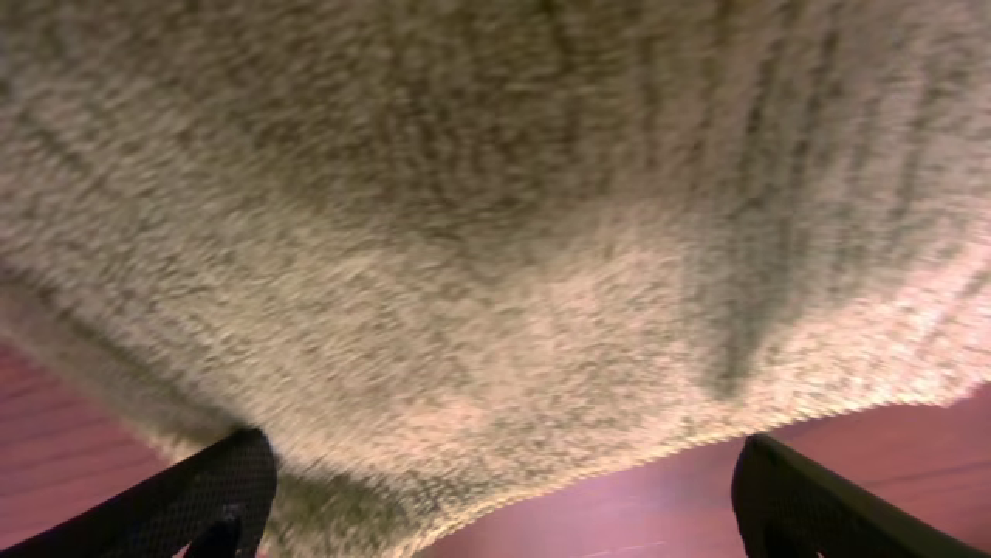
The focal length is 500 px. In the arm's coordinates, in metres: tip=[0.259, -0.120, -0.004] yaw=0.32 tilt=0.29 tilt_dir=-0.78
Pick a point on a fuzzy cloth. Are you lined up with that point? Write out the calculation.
Fuzzy cloth: pixel (511, 242)
Spot straight below the gripper: (487, 413)
Offset right in the image ≈ 0.004 m
Offset up in the image ≈ 0.044 m
Image right, in the arm's axes = (cos(yaw), sin(yaw)) = (cos(0.32), sin(0.32)) = (0.949, 0.315)
Image up, in the arm's axes = (-sin(yaw), cos(yaw)) = (-0.315, 0.949)
Move = offset right × image right + offset up × image up = 0.004 × (0.949, 0.315) + 0.044 × (-0.315, 0.949) = (-0.010, 0.043) m
Target = tip + move = (0.259, -0.120) + (-0.010, 0.043) = (0.249, -0.077) m
Length of the move = √((-0.010)² + 0.043²) = 0.044 m
Lined up (within 0.02 m)? 0.044 ≥ 0.02, so no
